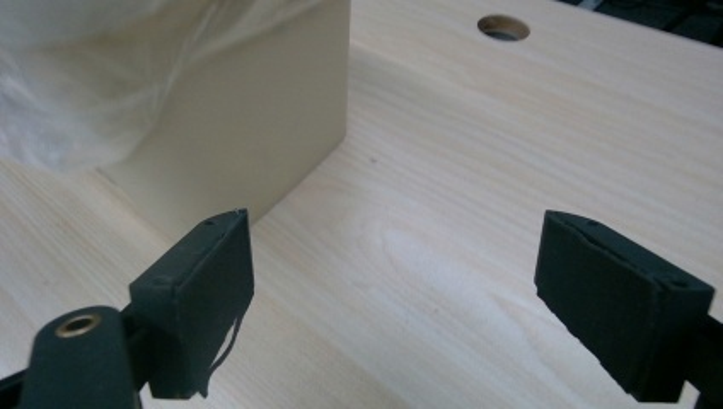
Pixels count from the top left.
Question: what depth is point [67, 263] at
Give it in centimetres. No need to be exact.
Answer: 20 cm

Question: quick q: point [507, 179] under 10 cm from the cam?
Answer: No

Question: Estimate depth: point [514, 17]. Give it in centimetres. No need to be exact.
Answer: 36 cm

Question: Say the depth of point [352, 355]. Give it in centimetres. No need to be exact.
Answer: 17 cm

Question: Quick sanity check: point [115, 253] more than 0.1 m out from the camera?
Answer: Yes

